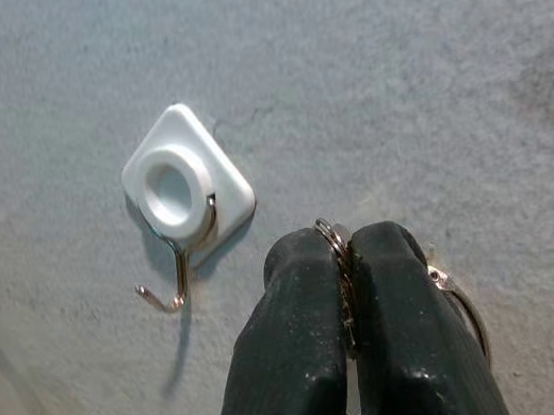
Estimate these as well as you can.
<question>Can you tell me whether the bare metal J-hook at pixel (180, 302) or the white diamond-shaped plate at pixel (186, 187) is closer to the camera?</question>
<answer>the white diamond-shaped plate</answer>
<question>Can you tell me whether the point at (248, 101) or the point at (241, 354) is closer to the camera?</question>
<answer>the point at (241, 354)</answer>
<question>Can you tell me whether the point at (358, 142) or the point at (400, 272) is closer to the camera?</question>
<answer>the point at (400, 272)</answer>
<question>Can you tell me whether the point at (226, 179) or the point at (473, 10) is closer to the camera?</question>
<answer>the point at (473, 10)</answer>
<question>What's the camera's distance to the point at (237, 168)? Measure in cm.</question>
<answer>13.6 centimetres</answer>
